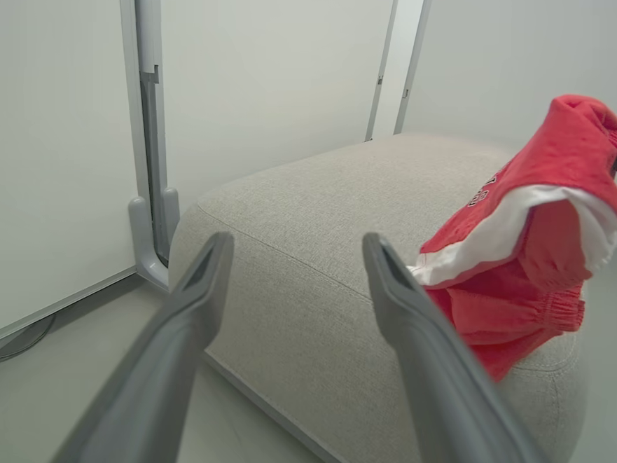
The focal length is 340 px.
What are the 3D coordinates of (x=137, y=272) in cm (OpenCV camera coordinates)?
(-43.4, 10.5, 86.9)

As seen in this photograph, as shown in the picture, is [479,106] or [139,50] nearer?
[139,50]

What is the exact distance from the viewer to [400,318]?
72 millimetres

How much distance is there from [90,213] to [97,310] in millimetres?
241

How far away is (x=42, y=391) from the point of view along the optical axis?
0.57 m

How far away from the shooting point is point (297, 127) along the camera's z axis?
109.1 centimetres

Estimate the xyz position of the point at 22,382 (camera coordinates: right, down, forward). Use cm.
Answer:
(-49.8, 26.3, 58.2)

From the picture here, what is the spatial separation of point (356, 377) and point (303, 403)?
105 mm

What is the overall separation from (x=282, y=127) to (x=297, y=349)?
774 mm

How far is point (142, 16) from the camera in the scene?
0.58 m

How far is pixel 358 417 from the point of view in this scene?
374 mm

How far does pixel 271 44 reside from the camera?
853mm

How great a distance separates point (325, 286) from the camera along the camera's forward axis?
37.9cm

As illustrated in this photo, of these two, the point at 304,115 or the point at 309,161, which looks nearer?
the point at 309,161

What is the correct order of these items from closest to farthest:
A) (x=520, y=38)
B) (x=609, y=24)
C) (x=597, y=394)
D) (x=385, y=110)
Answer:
(x=597, y=394) → (x=609, y=24) → (x=520, y=38) → (x=385, y=110)

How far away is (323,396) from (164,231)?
22.14 inches

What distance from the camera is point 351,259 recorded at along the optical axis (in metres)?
0.39

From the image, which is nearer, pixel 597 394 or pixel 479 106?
pixel 597 394

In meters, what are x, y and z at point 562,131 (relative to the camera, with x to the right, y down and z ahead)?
(0.103, -0.041, 0.135)

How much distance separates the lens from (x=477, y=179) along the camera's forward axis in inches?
24.79

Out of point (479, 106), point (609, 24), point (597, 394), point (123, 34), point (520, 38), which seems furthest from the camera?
point (479, 106)

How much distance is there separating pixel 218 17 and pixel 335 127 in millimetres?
650

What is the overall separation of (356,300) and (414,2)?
4.190 ft
